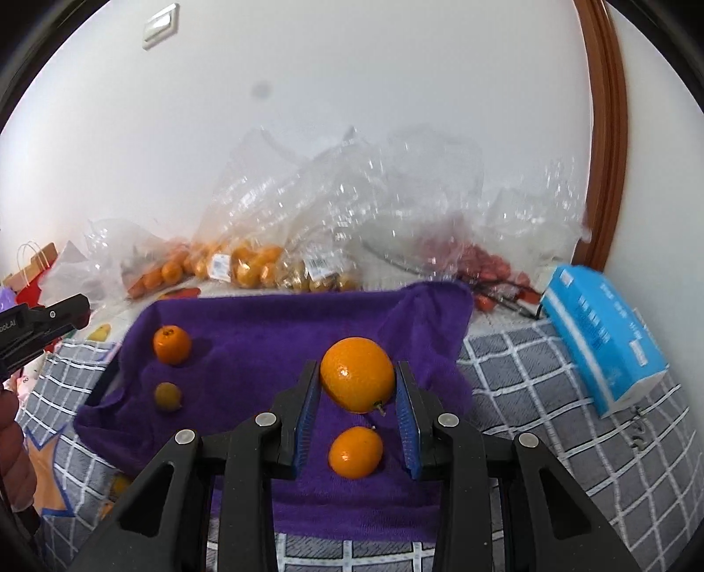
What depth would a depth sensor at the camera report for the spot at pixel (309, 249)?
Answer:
approx. 32.7 cm
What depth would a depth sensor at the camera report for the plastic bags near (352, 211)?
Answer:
approx. 29.2 cm
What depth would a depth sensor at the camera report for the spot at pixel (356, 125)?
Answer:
approx. 33.3 cm
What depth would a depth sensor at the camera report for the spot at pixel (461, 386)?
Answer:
approx. 16.1 cm
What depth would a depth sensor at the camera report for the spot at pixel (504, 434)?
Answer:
approx. 15.6 cm
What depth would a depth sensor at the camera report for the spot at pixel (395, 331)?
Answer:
approx. 23.9 cm
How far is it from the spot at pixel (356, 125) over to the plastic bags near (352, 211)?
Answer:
approx. 15.8 cm
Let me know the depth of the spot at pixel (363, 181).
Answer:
approx. 26.9 cm
